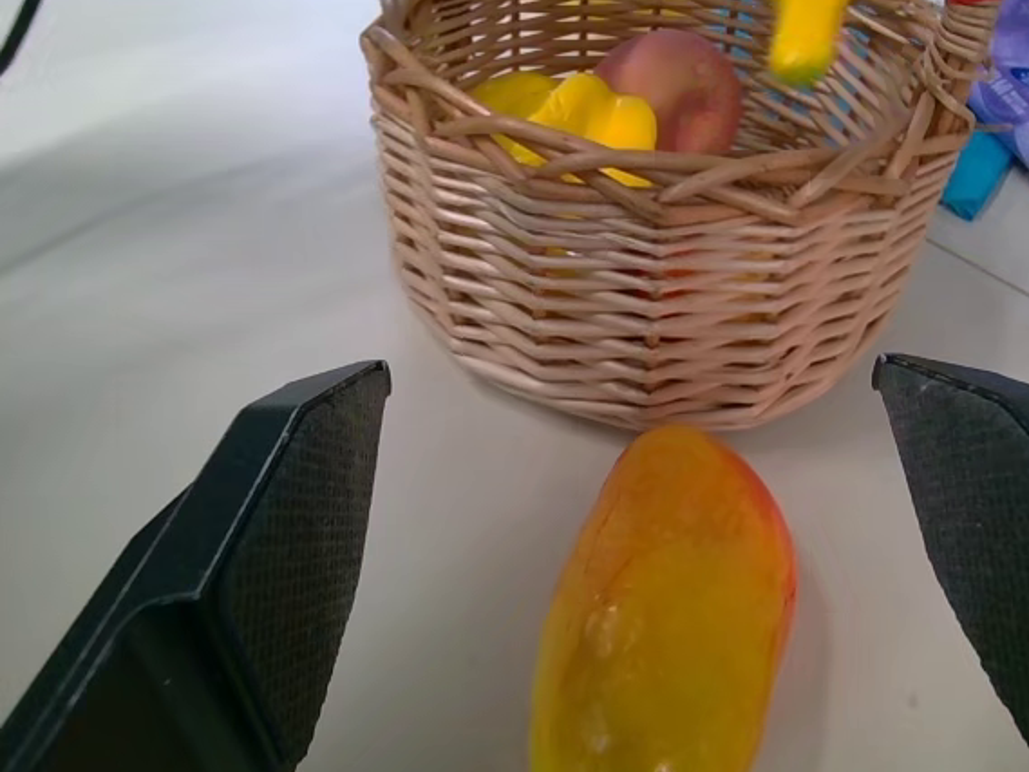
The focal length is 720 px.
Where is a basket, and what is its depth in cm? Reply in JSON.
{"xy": [709, 297], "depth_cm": 17.7}
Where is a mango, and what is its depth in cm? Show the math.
Pixel: (664, 631)
Edge pixels: (556, 592), (782, 650)
Apparent span = √((782 - 556)² + (650 - 592)²) = 233 px
Physical span ≈ 4.9 cm
Depth = focal length · physical span / apparent span = 720 · 4.9 / 233 = 15.1 cm
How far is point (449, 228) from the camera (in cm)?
19.6
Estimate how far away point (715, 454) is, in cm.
17.3
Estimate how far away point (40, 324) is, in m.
0.249
